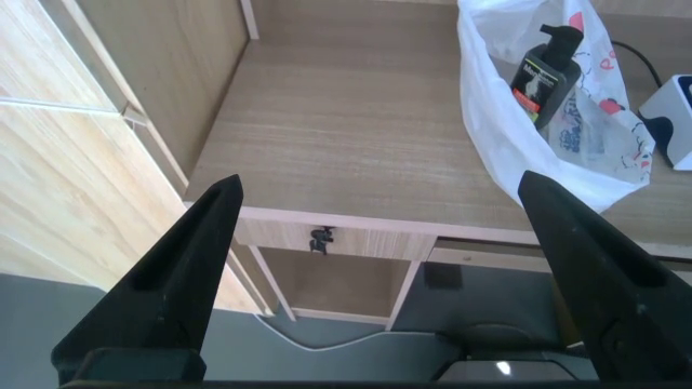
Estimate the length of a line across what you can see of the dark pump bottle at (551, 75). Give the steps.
True size ~ 6.6 cm
Edges: (523, 58), (572, 87)
Apparent size = sqrt((572 - 523)**2 + (87 - 58)**2) = 57 px
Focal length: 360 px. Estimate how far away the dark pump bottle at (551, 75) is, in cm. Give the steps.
Depth = focal length * true size / apparent size = 360 * 6.6 / 57 = 41.7 cm
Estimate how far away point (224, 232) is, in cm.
11.6
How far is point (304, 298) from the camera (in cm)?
94.9
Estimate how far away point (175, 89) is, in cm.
41.7
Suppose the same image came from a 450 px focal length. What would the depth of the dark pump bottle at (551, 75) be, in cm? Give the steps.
Depth = focal length * true size / apparent size = 450 * 6.6 / 57 = 52.1 cm
